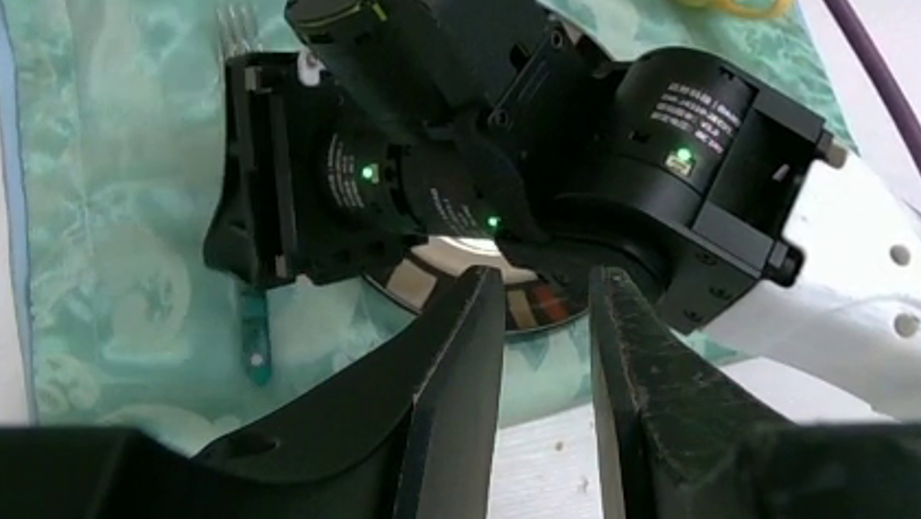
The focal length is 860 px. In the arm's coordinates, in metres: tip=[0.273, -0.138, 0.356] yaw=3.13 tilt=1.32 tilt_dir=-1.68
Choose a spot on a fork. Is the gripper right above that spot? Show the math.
Fork: at (235, 22)
Spot straight below the gripper: (321, 465)
Error right in the image ≈ -0.078 m
Error up in the image ≈ 0.243 m
Image right, in the arm's axes = (cos(yaw), sin(yaw)) = (cos(3.13), sin(3.13)) = (-1.000, 0.012)
Image up, in the arm's axes = (-sin(yaw), cos(yaw)) = (-0.012, -1.000)
Move = error right · image right + error up · image up = -0.078 · (-1.000, 0.012) + 0.243 · (-0.012, -1.000) = (0.075, -0.244) m
Target = tip + move = (0.273, -0.138) + (0.075, -0.244) = (0.348, -0.382) m
Distance to move = √(0.075² + (-0.244)²) = 0.255 m
Lined up (within 0.02 m)? 0.255 ≥ 0.02, so no
